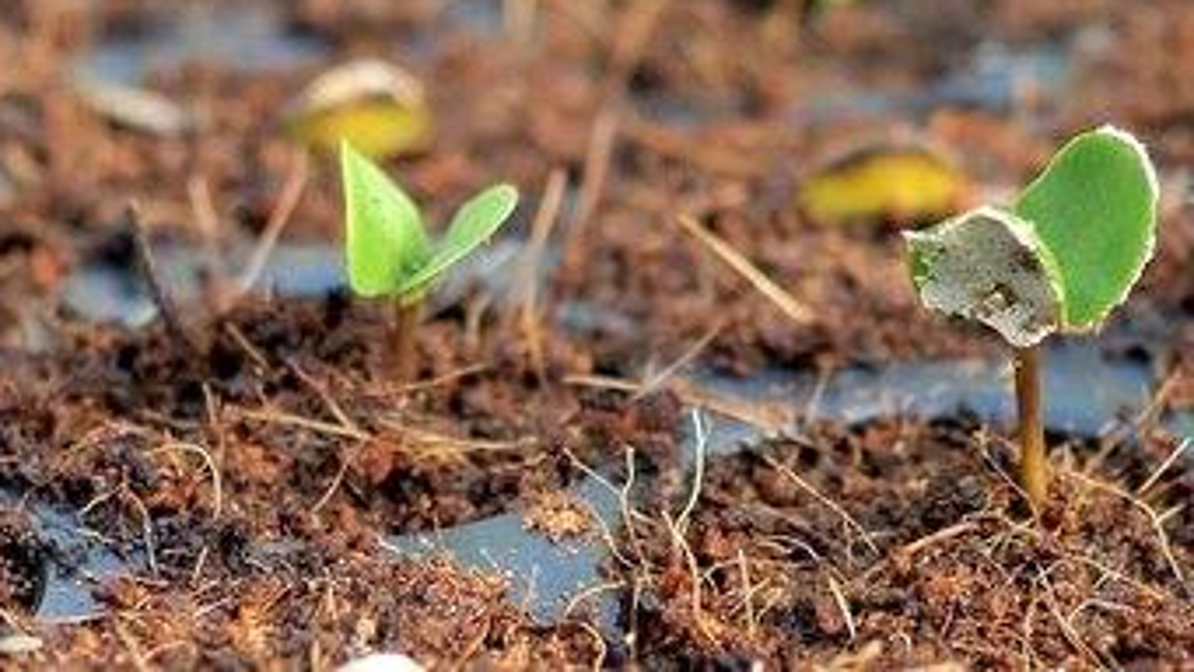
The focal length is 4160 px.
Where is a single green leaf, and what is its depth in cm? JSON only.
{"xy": [1094, 218], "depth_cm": 33.2}
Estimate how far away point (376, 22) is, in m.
0.46
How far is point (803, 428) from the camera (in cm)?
36.1
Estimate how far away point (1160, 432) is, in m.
0.36
